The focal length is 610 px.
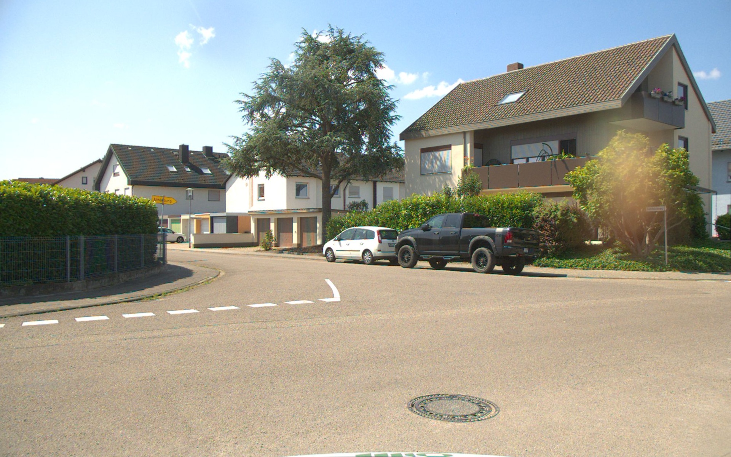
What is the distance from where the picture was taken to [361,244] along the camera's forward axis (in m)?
27.0

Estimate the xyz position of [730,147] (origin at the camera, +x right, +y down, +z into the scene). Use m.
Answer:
(24.24, -4.97, 41.48)

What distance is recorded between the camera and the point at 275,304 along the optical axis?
1169 centimetres

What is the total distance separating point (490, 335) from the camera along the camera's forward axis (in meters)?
8.02

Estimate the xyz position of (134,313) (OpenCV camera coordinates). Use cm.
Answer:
(-426, 152, 1105)

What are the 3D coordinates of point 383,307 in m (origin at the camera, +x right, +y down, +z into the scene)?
(0.21, 1.42, 11.06)

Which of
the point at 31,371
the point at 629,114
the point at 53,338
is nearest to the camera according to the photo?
the point at 31,371

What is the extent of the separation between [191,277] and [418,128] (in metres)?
20.7

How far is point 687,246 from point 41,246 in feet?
78.1

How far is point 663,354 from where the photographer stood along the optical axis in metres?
7.09

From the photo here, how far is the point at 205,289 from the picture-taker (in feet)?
52.7

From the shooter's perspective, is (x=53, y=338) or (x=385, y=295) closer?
(x=53, y=338)

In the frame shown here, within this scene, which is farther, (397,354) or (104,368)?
(397,354)

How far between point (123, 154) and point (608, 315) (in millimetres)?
69968

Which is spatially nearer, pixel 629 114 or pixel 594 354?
pixel 594 354

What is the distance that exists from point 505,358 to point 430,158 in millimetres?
29996

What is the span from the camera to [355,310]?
10613 mm

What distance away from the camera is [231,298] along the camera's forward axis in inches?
519

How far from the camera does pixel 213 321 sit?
9.56m

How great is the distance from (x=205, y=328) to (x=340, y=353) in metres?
2.78

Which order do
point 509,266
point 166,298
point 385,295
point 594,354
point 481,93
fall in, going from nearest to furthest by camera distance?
point 594,354
point 385,295
point 166,298
point 509,266
point 481,93

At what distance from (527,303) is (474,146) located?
23.4 meters

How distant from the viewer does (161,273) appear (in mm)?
20420
